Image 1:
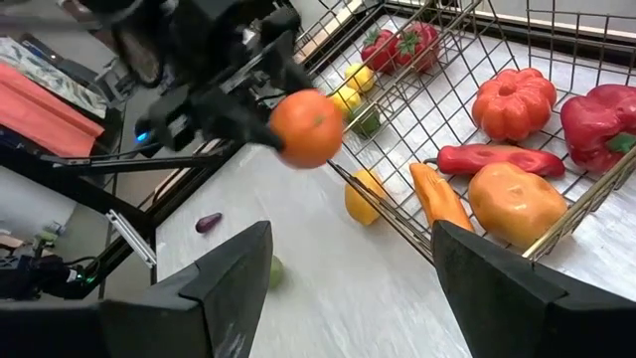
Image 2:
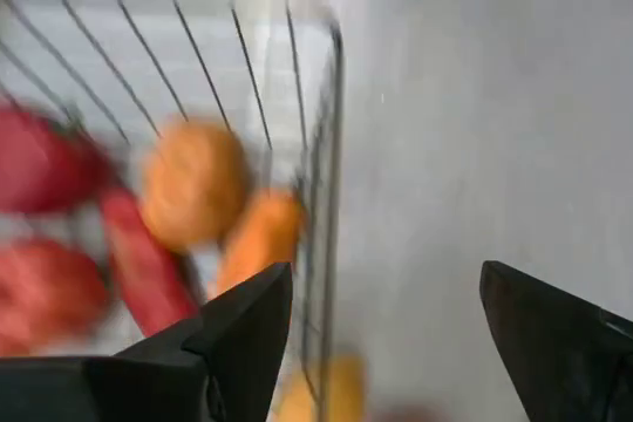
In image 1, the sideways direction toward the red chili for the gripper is right.
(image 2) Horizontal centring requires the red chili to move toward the right.
